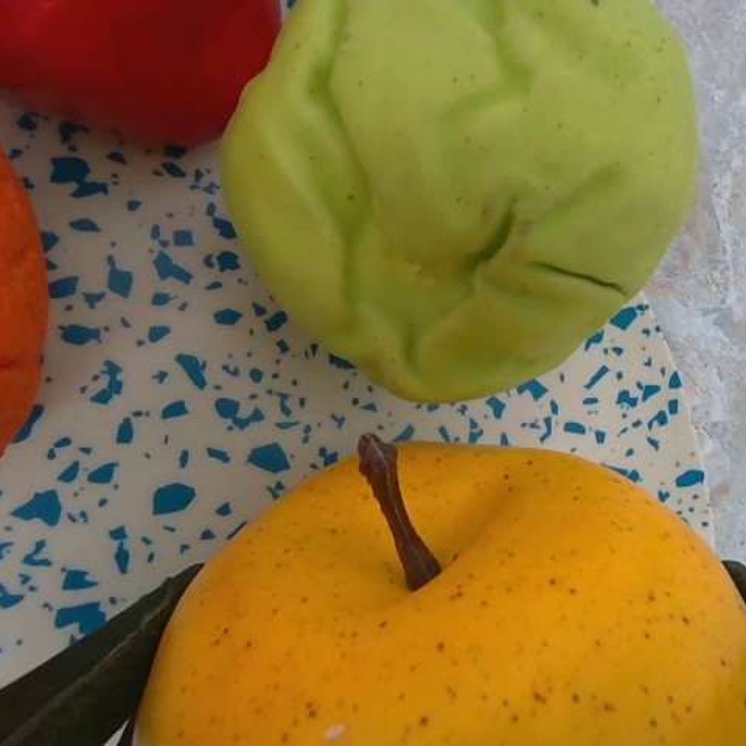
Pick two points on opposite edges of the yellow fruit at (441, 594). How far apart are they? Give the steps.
Physical span ≈ 6.8 cm
Opposite edges: (185, 594), (739, 594)
Span in pixels = 739 - 185 = 554 px
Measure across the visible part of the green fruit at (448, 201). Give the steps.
Physical span ≈ 6.3 cm
Opposite edges: (224, 201), (690, 201)
Span in pixels = 690 - 224 = 466 px
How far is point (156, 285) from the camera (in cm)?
10.6
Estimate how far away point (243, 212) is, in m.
0.083
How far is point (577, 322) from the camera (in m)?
0.084
